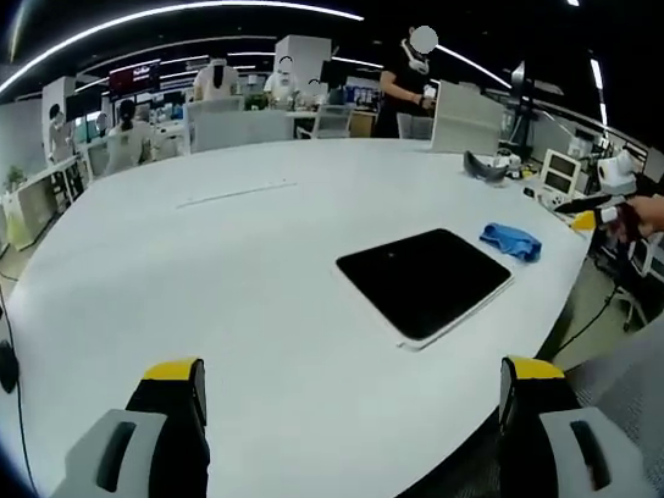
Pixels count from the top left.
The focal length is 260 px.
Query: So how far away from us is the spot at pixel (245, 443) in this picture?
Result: About 15.2 centimetres from the camera.
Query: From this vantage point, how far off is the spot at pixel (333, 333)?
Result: Around 25.5 centimetres.
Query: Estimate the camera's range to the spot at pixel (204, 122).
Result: I'd say 105.5 centimetres.
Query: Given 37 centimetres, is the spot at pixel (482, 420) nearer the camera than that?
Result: Yes.
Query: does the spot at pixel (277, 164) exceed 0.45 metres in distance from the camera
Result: Yes.
